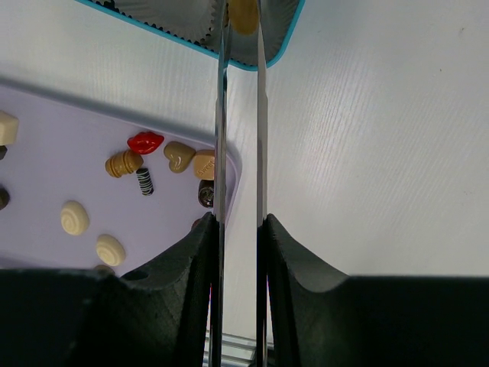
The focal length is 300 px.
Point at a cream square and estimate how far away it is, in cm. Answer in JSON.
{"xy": [9, 124], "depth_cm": 26.7}
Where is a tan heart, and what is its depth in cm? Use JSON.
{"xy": [179, 153], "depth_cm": 26.9}
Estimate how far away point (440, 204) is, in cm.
29.0
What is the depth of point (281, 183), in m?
0.289
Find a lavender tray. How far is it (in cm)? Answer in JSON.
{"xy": [51, 167], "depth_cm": 29.3}
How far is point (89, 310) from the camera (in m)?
0.033
